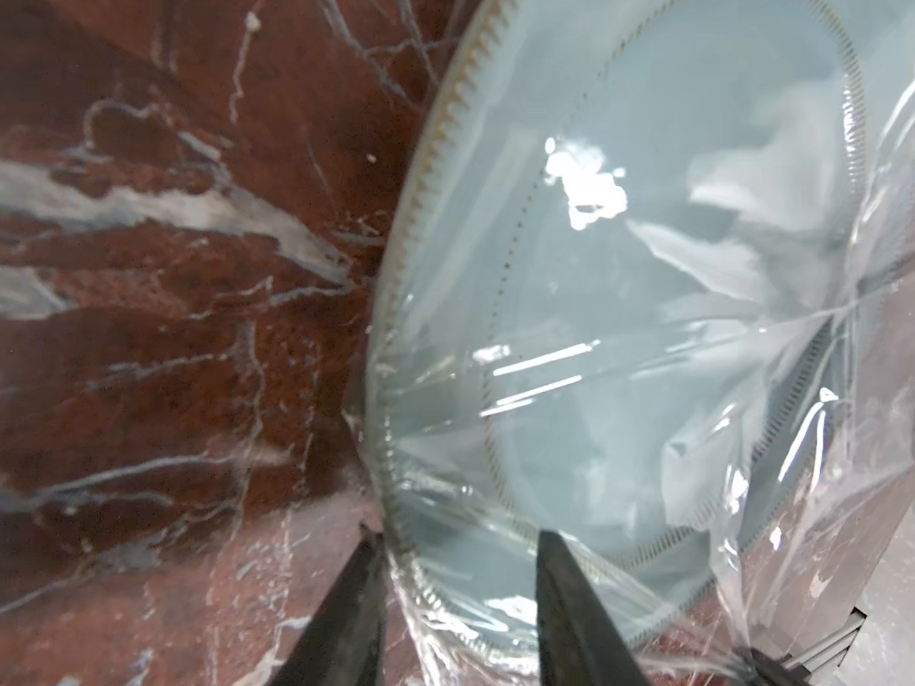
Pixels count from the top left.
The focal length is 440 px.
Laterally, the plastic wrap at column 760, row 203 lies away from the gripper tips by 9 cm to the right.
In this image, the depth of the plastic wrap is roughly 13 cm.
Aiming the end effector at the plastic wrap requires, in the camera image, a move up.
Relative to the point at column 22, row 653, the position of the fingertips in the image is higher.
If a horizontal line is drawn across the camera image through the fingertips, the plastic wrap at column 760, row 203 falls above it.
